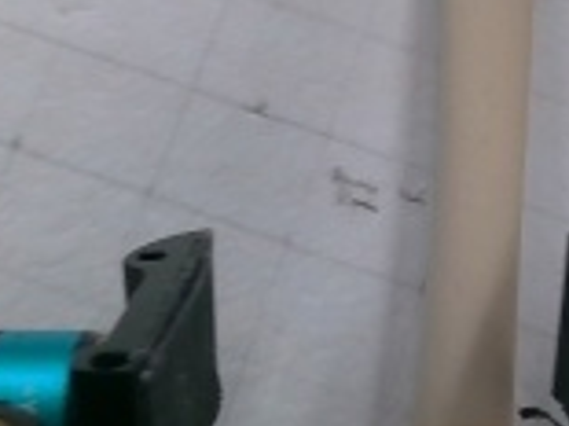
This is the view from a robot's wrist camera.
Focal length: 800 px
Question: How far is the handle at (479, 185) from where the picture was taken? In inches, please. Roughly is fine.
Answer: 5 inches

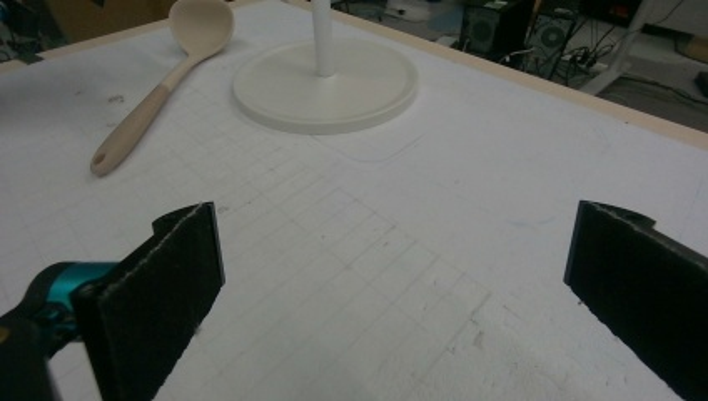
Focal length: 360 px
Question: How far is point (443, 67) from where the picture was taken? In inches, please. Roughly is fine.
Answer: 18 inches

